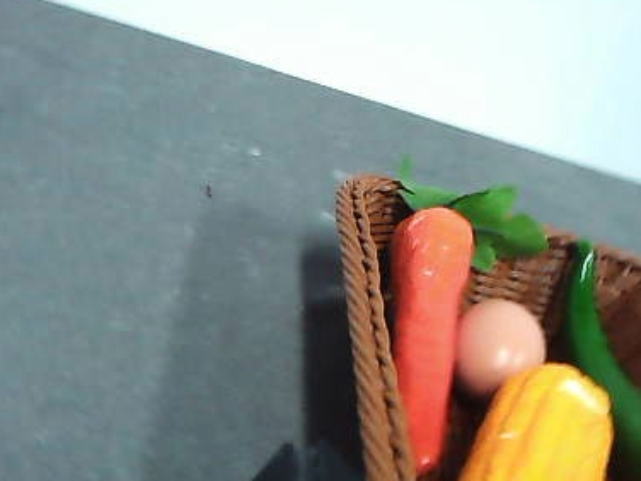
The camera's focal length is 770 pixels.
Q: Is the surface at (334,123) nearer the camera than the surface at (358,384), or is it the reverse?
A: surface at (358,384)
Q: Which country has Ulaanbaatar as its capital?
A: Mongolia
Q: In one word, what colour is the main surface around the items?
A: Grey
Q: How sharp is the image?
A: Slightly soft and grainy
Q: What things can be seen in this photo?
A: A brown woven basket holds a carrot with green leaves, a smooth pinkish-brown egg-like object, a yellow corn-like item and a long green pepper.
